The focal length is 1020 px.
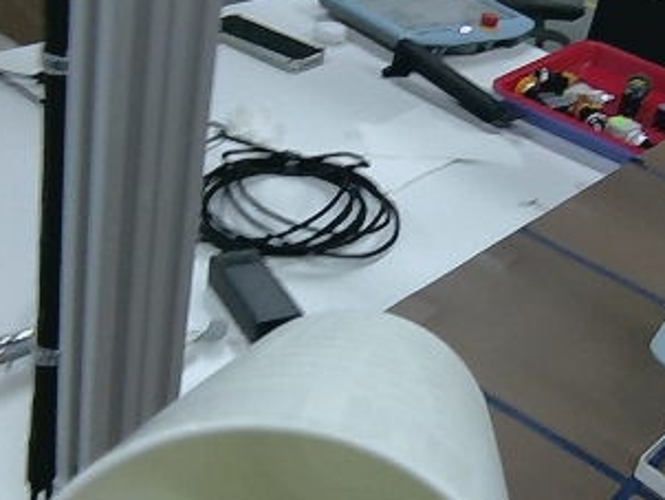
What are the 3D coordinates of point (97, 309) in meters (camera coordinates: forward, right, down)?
(0.502, -0.110, 0.028)

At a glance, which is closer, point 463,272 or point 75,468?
point 75,468

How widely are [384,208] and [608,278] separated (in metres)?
0.278

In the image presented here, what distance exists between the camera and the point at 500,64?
4.805ft

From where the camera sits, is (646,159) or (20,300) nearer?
(20,300)

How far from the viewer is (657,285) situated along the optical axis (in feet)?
2.971

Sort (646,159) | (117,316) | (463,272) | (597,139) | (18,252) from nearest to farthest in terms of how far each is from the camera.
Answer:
(117,316) < (463,272) < (18,252) < (646,159) < (597,139)

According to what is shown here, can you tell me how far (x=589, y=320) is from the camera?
84.0 cm

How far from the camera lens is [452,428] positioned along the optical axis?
0.163 m

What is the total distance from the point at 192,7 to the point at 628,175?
2.424 ft

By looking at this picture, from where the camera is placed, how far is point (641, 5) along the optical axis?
2.155 metres

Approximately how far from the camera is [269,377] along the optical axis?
0.542 ft

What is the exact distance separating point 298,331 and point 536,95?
121.1 cm

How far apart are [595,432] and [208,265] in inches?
15.86

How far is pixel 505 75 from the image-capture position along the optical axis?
1382mm

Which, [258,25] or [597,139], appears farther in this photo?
[258,25]

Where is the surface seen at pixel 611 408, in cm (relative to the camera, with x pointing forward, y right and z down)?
(74.5, 20.7, 11.9)

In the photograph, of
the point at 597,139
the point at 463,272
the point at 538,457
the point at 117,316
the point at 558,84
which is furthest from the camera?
the point at 558,84

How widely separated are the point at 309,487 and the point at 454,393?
49 millimetres

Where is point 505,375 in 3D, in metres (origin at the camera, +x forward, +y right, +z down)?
(0.760, 0.130, 0.095)

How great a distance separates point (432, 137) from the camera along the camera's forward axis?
1.268 meters

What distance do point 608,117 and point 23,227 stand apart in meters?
0.769

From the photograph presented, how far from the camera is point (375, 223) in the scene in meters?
1.052
